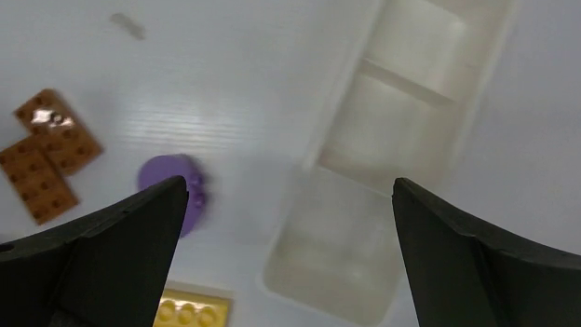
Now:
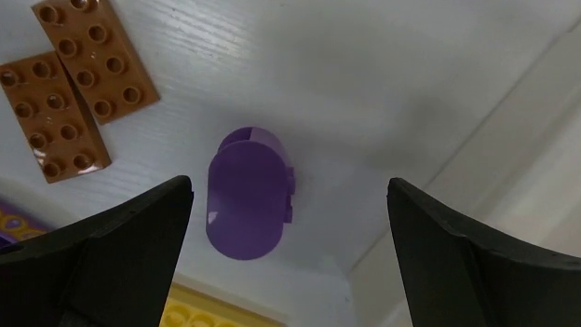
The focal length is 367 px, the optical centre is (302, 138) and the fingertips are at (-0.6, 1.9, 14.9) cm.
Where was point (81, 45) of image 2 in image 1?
[46, 126]
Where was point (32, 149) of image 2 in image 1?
[23, 202]
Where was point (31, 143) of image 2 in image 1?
[22, 198]
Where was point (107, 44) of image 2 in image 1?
[62, 122]
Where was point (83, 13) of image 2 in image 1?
[44, 107]
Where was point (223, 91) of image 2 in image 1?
[145, 136]
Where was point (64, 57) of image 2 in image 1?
[36, 137]
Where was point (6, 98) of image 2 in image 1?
[4, 172]
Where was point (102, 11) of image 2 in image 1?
[57, 103]
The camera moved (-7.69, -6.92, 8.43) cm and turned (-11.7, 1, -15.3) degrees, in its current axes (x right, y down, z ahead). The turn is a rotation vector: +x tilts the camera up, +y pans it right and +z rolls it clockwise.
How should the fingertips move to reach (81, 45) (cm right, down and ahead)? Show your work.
Match in image 1: (46, 126)
Lens distortion: small
Corrected for the turn = (46, 126) rotated by (11.7, -1, 15.3) degrees = (47, -24)
Shift in y = -24 - 45 = -69 px
Pixels from centre = -24 - 138 = -162 px
Depth = (focal length * move down - pixels from centre * move ahead) / shift = (367 * (-6.92) - (-162) * 8.43) / (-69) = (-2539.64 - (-1365.66)) / (-69) = -1173.98 / (-69) = 17.0 cm
Right of the camera ≈ -10.4 cm
Down from the camera ≈ -4.4 cm
Offset = (right, down, depth) - fingertips = (-10.4, -4.4, 17.0) - (-0.6, 1.9, 14.9) = (-9.8, -6.3, 2.1) cm
Between the fingers? no
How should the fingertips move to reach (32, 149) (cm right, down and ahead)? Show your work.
Match in image 1: (23, 202)
Lens distortion: small
Corrected for the turn = (23, 202) rotated by (11.7, -1, 15.3) degrees = (14, 50)
Shift in y = 50 - 149 = -99 px
Pixels from centre = 50 - 138 = -88 px
Depth = (focal length * move down - pixels from centre * move ahead) / shift = (367 * (-6.92) - (-88) * 8.43) / (-99) = (-2539.64 - (-741.84)) / (-99) = -1797.8 / (-99) = 18.2 cm
Right of the camera ≈ -13.6 cm
Down from the camera ≈ 0.6 cm
Offset = (right, down, depth) - fingertips = (-13.6, 0.6, 18.2) - (-0.6, 1.9, 14.9) = (-13.0, -1.3, 3.3) cm
Between the fingers? no
